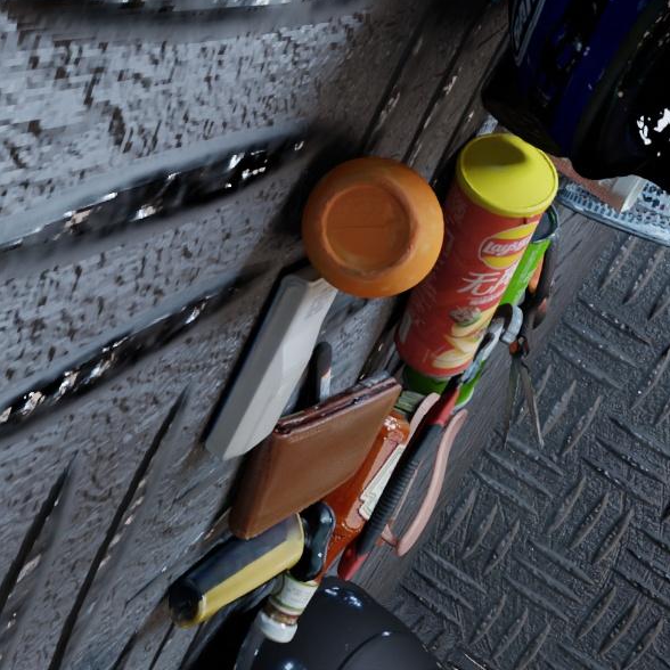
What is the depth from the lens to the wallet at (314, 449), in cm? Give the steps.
Opposite edges: (232, 505), (399, 393)
Real size across the line of sight ≈ 13.9 cm
Size in the image = √((399 − 232)² + (505 − 393)²) = 201 px
Focal length ≈ 1050 px
Depth = focal length × real size ÷ size in the image = 1050 × 13.9 ÷ 201 = 72.6 cm
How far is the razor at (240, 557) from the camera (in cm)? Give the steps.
Opposite edges: (167, 598), (333, 529)
Real size across the line of sight ≈ 13.1 cm
Size in the image = √((333 − 167)² + (598 − 529)²) = 180 px
Depth = focal length × real size ÷ size in the image = 1050 × 13.1 ÷ 180 = 76.4 cm
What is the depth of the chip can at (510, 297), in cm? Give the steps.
Opposite edges: (558, 223), (395, 405)
Real size across the line of sight ≈ 21.9 cm
Size in the image = √((558 − 395)² + (405 − 223)²) = 244 px
Depth = focal length × real size ÷ size in the image = 1050 × 21.9 ÷ 244 = 94.2 cm
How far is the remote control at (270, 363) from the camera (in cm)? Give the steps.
Opposite edges: (315, 271), (226, 459)
Real size across the line of sight ≈ 11.2 cm
Size in the image = √((315 − 226)² + (459 − 271)²) = 208 px
Depth = focal length × real size ÷ size in the image = 1050 × 11.2 ÷ 208 = 56.5 cm
